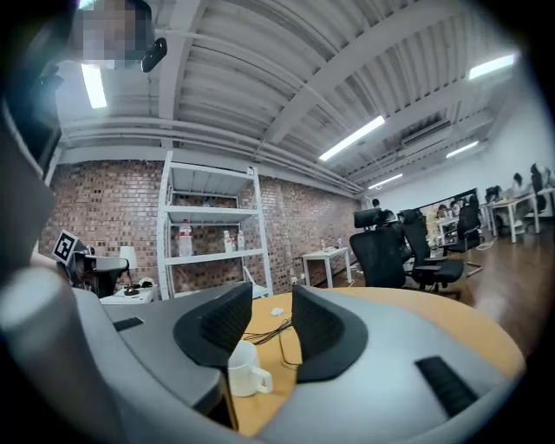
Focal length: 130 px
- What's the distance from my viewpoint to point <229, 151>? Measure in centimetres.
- 203.6 centimetres.
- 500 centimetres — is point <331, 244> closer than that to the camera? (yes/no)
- Yes.
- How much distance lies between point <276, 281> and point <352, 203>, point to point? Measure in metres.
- 3.968 metres.
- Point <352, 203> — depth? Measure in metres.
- 4.358 metres.
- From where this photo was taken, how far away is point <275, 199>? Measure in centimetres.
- 234.8 centimetres.
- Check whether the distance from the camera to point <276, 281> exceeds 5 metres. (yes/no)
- No.
